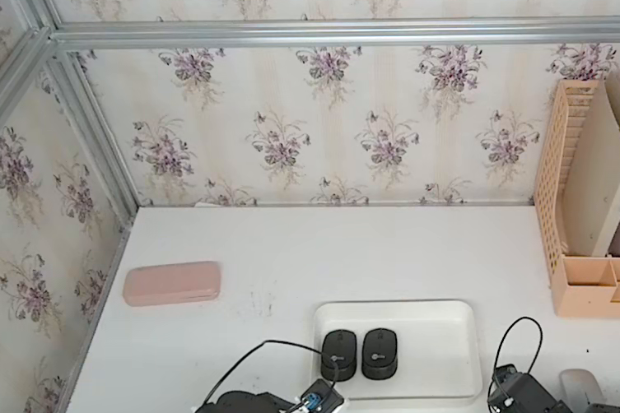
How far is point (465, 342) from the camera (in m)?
1.02
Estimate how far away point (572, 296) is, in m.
1.01
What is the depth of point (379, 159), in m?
1.19
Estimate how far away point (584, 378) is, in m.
0.99
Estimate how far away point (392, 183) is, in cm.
123.6
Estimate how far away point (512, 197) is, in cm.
126.4
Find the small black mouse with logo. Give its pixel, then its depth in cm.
(340, 353), 97.9 cm
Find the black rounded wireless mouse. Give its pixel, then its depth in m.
(379, 352), 0.970 m
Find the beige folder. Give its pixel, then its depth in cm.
(603, 155), 102.5 cm
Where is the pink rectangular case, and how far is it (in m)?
(183, 282), 1.079 m
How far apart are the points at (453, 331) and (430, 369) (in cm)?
8.8
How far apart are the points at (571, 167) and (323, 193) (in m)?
0.50
